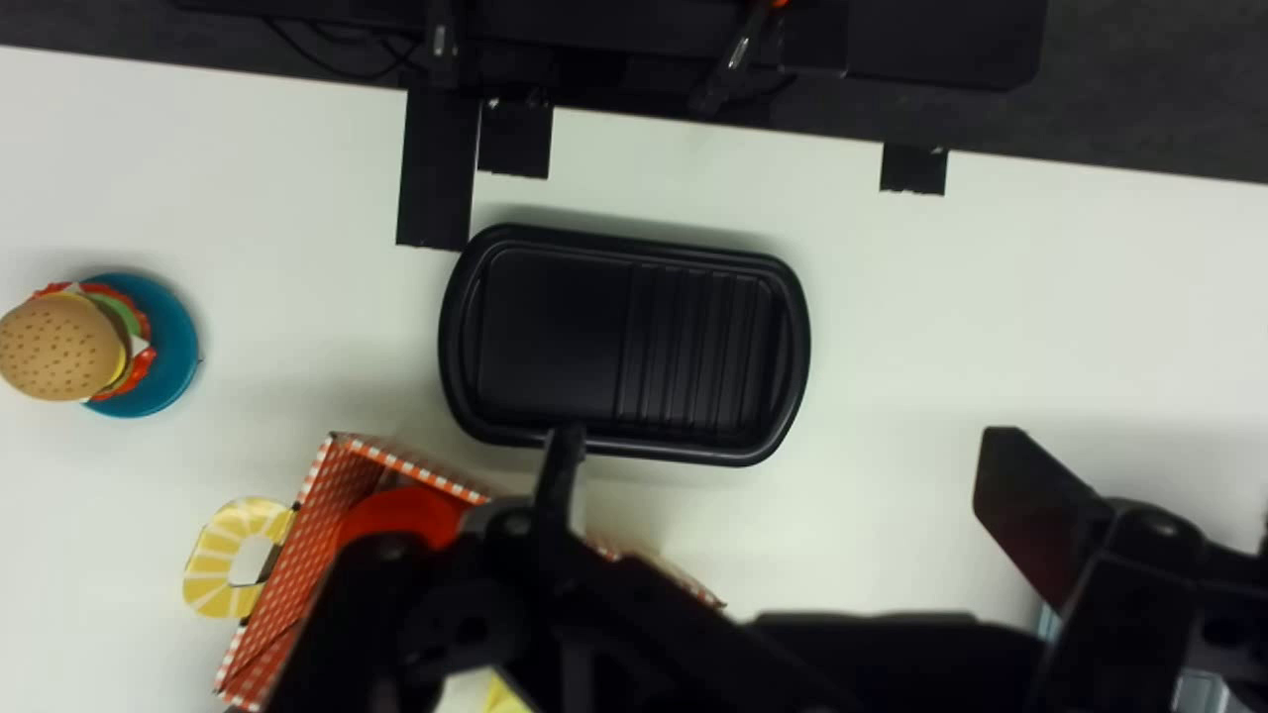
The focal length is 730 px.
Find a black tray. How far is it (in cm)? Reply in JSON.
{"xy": [636, 338], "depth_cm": 52.6}
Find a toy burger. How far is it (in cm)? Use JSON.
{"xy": [99, 345], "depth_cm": 44.7}
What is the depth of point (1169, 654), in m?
0.081
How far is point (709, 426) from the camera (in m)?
0.536
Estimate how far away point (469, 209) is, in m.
0.510
